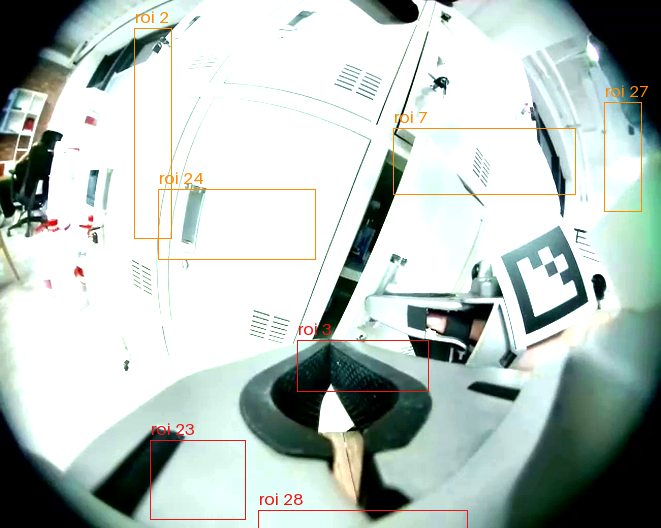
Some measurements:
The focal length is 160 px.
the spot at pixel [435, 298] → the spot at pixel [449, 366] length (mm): 61
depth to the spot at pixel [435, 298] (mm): 111
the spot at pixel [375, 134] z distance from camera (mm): 189
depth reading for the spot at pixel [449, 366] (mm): 61
